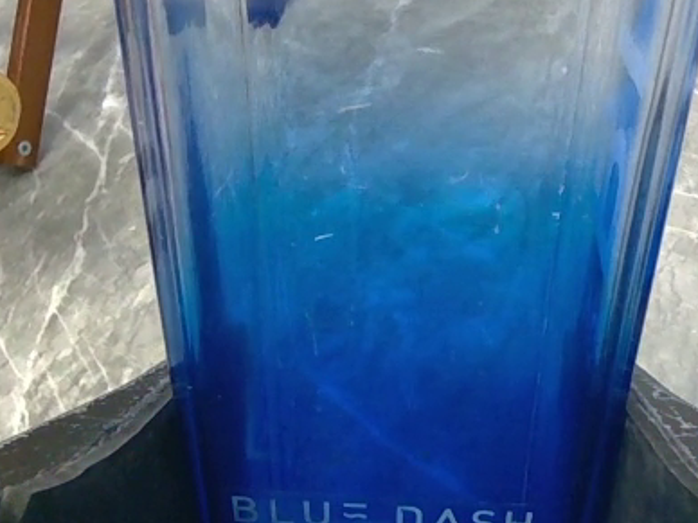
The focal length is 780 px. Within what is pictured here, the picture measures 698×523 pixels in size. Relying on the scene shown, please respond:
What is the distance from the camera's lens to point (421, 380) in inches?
3.81

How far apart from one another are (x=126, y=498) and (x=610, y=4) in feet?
0.247

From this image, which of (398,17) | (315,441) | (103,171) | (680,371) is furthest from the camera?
(103,171)

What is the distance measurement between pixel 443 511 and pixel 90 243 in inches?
12.41

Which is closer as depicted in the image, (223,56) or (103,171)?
(223,56)

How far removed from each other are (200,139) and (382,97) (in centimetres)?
2.0

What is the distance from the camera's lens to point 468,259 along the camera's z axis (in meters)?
0.090

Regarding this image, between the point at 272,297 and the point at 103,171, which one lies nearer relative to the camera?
the point at 272,297

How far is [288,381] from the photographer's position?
0.325 ft

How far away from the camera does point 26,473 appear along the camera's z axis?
82mm

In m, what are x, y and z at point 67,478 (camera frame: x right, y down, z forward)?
(-0.027, 0.021, 0.080)

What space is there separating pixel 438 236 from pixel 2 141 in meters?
0.214

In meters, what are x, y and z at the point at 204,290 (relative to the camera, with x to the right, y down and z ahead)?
(-0.017, 0.003, 0.095)

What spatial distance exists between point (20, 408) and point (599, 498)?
27.8cm

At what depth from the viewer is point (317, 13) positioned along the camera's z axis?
8.0 cm

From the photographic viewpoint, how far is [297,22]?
0.080m

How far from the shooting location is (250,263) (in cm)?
9.3

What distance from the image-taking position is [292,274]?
3.64 inches

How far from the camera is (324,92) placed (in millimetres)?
83

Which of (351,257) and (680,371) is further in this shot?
(680,371)

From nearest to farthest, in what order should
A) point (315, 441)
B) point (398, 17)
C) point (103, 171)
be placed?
point (398, 17) → point (315, 441) → point (103, 171)

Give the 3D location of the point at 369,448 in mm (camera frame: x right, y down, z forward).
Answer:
(3, 24, 102)
